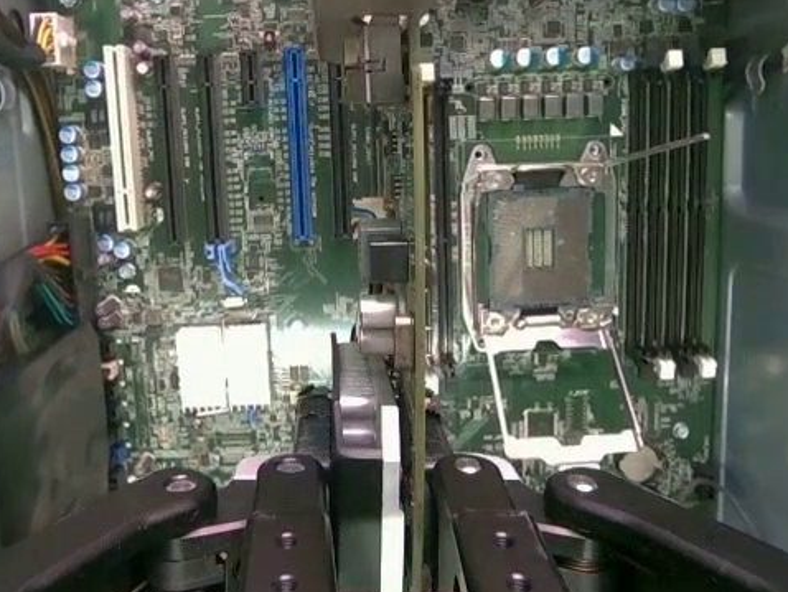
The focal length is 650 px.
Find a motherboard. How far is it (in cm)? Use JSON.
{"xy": [226, 172], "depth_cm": 31.4}
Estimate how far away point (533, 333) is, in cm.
31.5
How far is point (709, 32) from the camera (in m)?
0.31
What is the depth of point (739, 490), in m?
0.31
